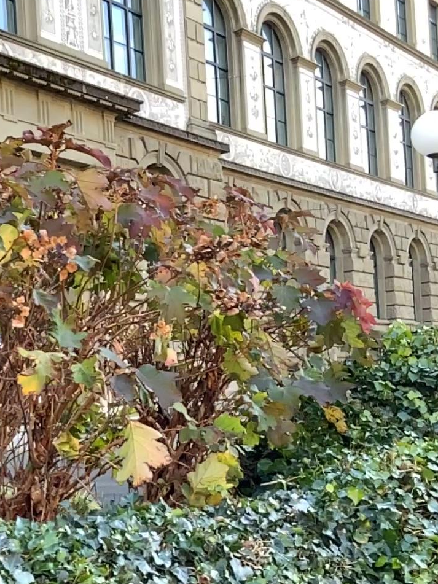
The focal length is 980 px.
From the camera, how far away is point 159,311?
3.24 meters

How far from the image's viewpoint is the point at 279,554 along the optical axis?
293cm

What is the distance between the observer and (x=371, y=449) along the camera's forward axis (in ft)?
12.7

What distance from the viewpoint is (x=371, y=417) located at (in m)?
4.37

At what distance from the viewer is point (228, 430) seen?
3436mm

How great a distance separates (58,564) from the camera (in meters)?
2.32

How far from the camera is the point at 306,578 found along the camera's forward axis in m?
2.91
